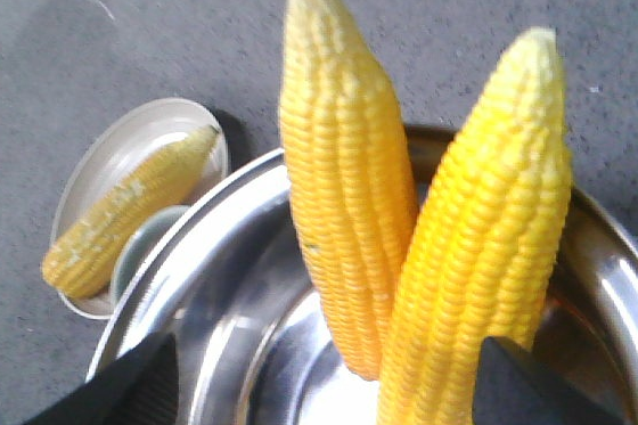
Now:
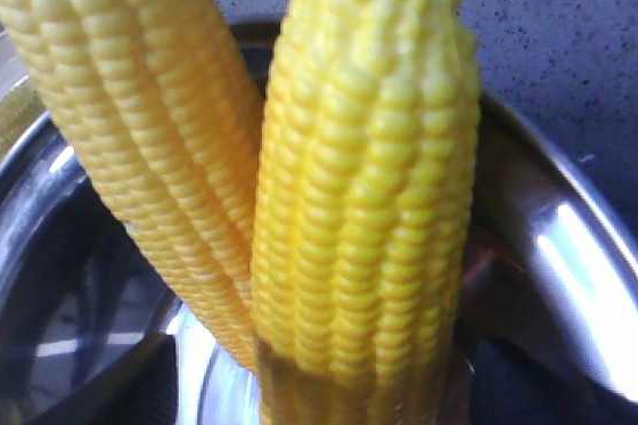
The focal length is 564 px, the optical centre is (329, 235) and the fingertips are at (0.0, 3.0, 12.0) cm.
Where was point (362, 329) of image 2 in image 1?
[482, 320]
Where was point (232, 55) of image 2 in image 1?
[405, 148]
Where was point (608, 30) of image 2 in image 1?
out of view
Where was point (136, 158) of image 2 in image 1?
[341, 205]
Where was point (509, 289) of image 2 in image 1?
[567, 335]
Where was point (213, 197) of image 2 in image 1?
[378, 234]
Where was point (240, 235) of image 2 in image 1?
[387, 261]
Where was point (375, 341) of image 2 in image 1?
[488, 330]
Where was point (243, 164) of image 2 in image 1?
[399, 215]
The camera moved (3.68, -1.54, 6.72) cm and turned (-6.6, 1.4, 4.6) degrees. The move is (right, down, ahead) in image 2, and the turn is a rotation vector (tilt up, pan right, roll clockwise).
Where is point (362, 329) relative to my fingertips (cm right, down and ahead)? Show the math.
Same point in image 1: (482, 320)
Lens distortion: small
Without the rotation = (482, 320) rotated by (6.6, -1.4, -4.6) degrees = (470, 242)
Shift in x = 470 - 362 = 108 px
Pixels from centre = 470 - 329 = 141 px
Depth = (focal length * move right - pixels from centre * move ahead) / shift = (564 * 3.68 - 141 * 6.72) / 108 = (2075.52 - 947.52) / 108 = 1128 / 108 = 10.4 cm
Right of the camera = (x - centre x) * depth / focal length = (362 - 329) * 10.4 / 564 = 0.6 cm
Down from the camera = (y - centre y) * depth / focal length = (329 - 235) * 10.4 / 564 = 1.7 cm
Offset = (right, down, depth) - fingertips = (0.6, 1.7, 10.4) - (0.0, 3.0, 12.0) = (0.6, -1.3, -1.6) cm
Would the fingertips close on that exact spot? maybe
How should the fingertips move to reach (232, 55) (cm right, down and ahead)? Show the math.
Same point in image 1: (405, 148)
Lens distortion: small
Without the rotation = (405, 148) rotated by (6.6, -1.4, -4.6) degrees = (383, 75)
Shift in x = 383 - 232 = 151 px
Pixels from centre = 383 - 329 = 54 px
Depth = (focal length * move right - pixels from centre * move ahead) / shift = (564 * 3.68 - 54 * 6.72) / 151 = (2075.52 - 362.88) / 151 = 1712.64 / 151 = 11.3 cm
Right of the camera = (x - centre x) * depth / focal length = (232 - 329) * 11.3 / 564 = -1.9 cm
Down from the camera = (y - centre y) * depth / focal length = (55 - 235) * 11.3 / 564 = -3.6 cm
Offset = (right, down, depth) - fingertips = (-1.9, -3.6, 11.3) - (0.0, 3.0, 12.0) = (-1.9, -6.6, -0.7) cm
Would the fingertips close on that exact spot? no
